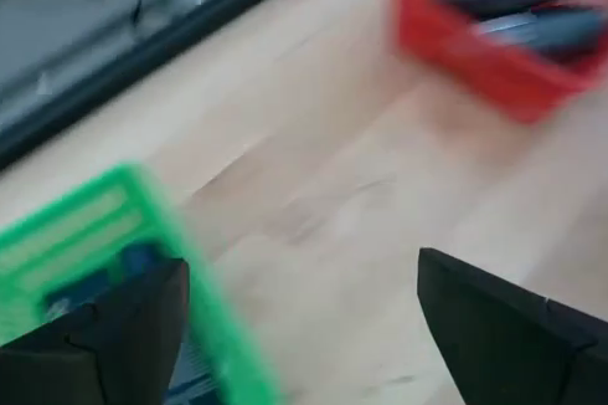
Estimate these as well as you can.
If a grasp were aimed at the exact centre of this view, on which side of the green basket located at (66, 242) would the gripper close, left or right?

right

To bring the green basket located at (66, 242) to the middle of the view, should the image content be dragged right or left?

right

